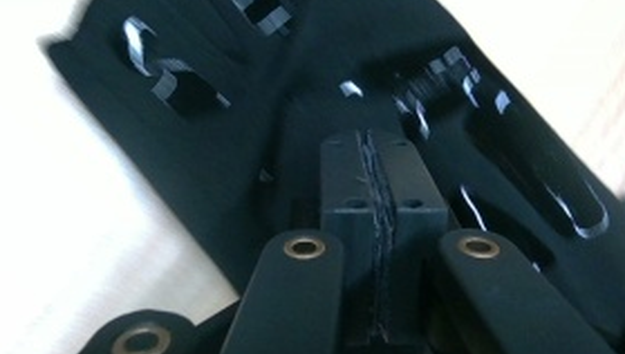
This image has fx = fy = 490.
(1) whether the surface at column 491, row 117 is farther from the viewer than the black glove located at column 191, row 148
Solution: Yes.
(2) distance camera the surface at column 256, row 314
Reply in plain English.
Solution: It's about 6.3 cm away.
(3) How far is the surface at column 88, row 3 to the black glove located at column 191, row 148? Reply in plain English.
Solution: approx 5.2 cm
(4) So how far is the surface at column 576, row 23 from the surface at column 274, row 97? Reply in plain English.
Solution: 11.5 cm
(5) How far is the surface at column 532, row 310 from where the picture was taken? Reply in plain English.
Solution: Depth: 6.1 cm.
